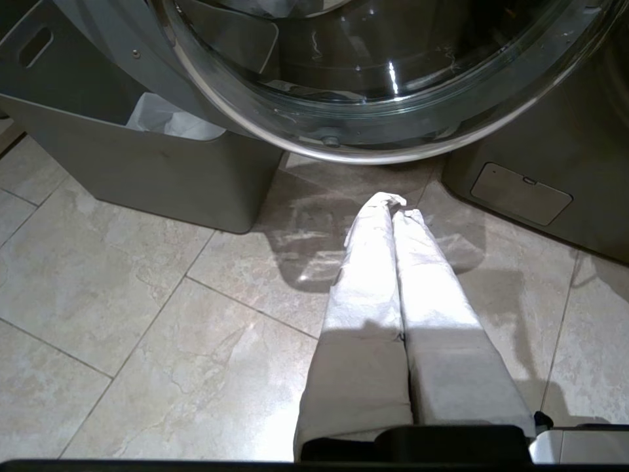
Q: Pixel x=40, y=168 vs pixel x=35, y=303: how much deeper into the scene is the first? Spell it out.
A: fourteen centimetres
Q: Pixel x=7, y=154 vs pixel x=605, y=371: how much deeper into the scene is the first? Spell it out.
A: twenty-five centimetres
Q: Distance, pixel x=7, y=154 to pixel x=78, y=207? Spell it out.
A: twenty-three centimetres
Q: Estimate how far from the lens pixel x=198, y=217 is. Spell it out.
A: eighty-three centimetres
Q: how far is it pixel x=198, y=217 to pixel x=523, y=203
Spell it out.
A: sixty-two centimetres
